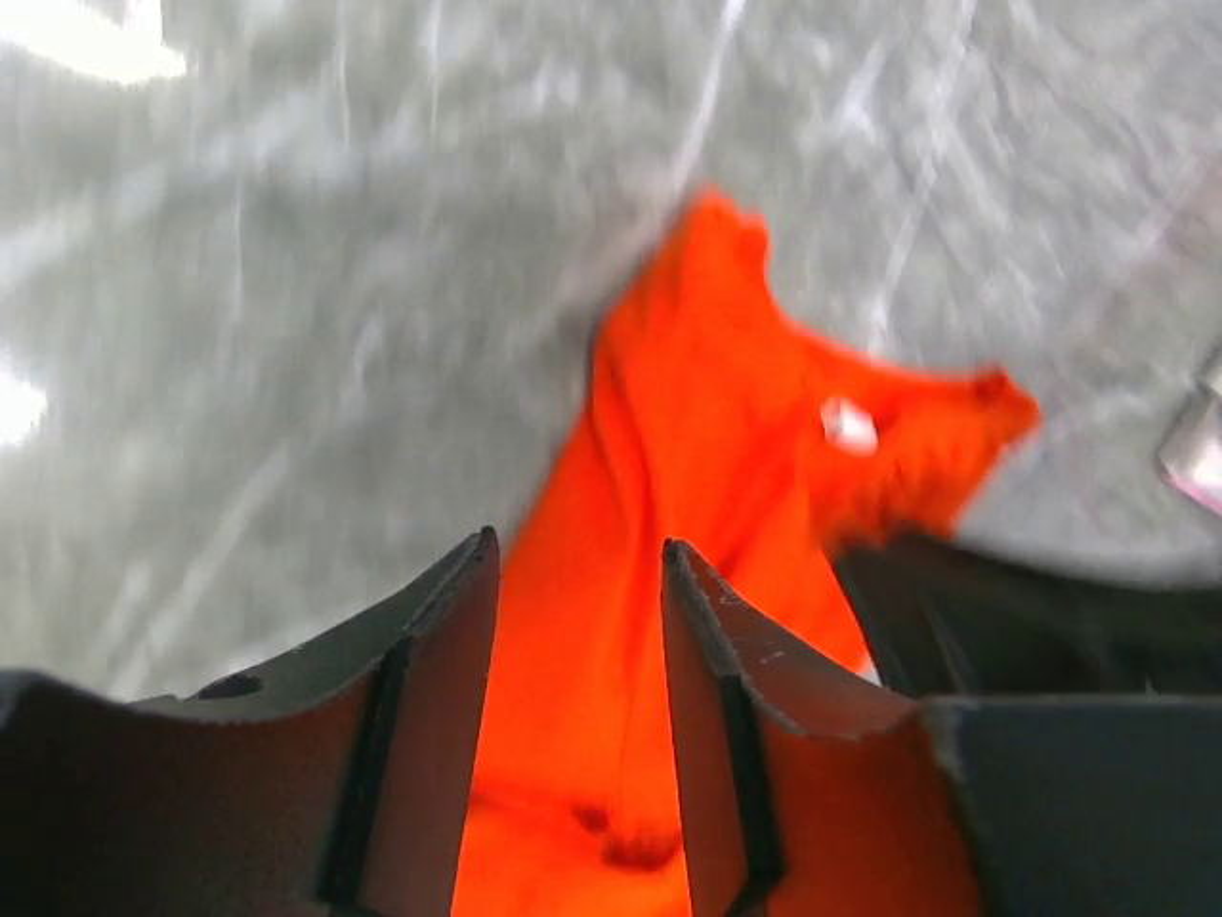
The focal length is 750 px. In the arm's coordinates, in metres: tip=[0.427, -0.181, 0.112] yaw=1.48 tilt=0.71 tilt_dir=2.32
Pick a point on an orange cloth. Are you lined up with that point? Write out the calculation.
Orange cloth: at (697, 444)
Spot straight below the gripper: (430, 416)
Gap right in the picture ~ 0.087 m
Gap up in the picture ~ -0.017 m
Picture right, in the arm's axes = (cos(yaw), sin(yaw)) = (cos(1.48), sin(1.48)) = (0.091, 0.996)
Picture up, in the arm's axes = (-sin(yaw), cos(yaw)) = (-0.996, 0.091)
Move = gap right * picture right + gap up * picture up = 0.087 * (0.091, 0.996) + (-0.017) * (-0.996, 0.091) = (0.025, 0.085) m
Goal = tip + move = (0.427, -0.181) + (0.025, 0.085) = (0.452, -0.096) m
Length of the move = sqrt(0.025**2 + 0.085**2) = 0.089 m
Lined up (within 0.02 m)? 0.089 >= 0.02, so no
